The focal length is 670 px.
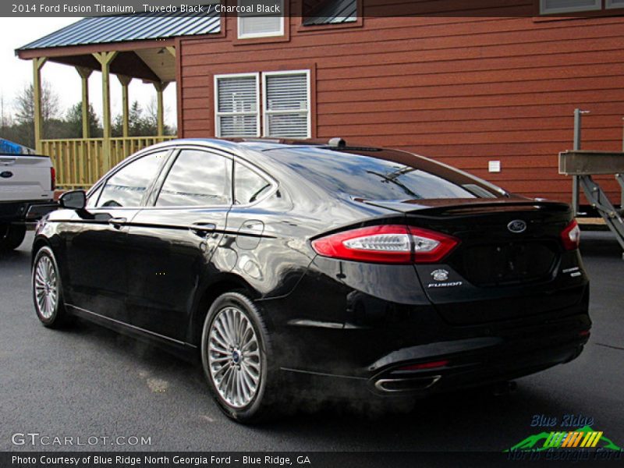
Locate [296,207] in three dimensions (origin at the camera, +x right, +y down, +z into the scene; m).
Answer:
(-0.08, -0.13, 3.47)

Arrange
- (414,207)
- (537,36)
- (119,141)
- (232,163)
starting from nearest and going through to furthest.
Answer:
(414,207), (232,163), (537,36), (119,141)

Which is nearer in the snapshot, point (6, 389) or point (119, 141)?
point (6, 389)

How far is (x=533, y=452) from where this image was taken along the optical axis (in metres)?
3.24

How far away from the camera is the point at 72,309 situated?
5.36 m

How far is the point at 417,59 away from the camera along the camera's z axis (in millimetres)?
12344

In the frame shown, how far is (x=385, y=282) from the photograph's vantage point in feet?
9.91

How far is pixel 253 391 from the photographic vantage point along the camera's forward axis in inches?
137

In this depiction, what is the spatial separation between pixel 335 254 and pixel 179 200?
61.2 inches

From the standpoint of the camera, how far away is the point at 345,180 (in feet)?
12.0

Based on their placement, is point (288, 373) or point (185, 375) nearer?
point (288, 373)

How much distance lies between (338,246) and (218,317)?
0.97 m

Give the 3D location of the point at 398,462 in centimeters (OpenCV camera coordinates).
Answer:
(41, 106, 314)

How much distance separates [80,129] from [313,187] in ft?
168

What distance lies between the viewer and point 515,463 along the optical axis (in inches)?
123

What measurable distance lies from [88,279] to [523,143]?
8.74 m

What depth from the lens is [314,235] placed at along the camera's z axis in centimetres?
325

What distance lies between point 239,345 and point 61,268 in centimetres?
249

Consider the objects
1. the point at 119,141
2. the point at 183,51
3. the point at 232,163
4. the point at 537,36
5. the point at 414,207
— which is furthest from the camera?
the point at 119,141

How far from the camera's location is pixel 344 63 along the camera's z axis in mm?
12898

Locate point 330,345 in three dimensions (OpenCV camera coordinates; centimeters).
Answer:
(8, 52, 311)

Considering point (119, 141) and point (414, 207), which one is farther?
point (119, 141)

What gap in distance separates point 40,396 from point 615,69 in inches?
407
